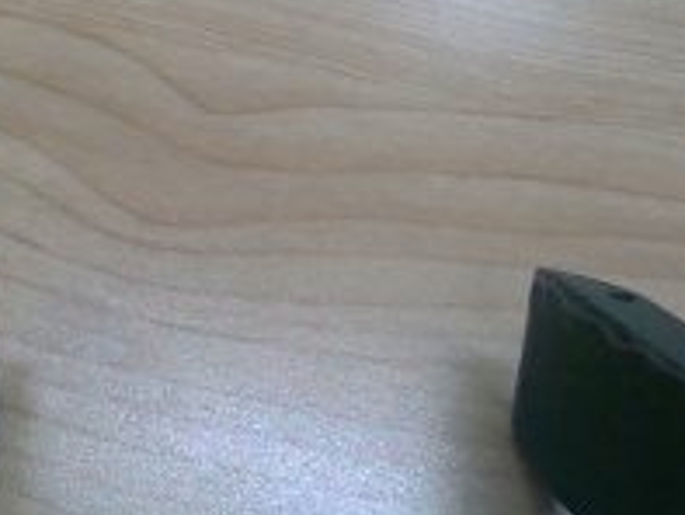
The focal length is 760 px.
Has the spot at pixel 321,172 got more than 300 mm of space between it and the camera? nope
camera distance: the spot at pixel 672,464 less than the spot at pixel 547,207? yep
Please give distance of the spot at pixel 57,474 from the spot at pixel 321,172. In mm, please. The distance is about 65 mm.
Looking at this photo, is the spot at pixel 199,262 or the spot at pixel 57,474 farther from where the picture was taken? The spot at pixel 199,262 is deeper.
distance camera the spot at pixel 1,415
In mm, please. I'd say 99 mm.
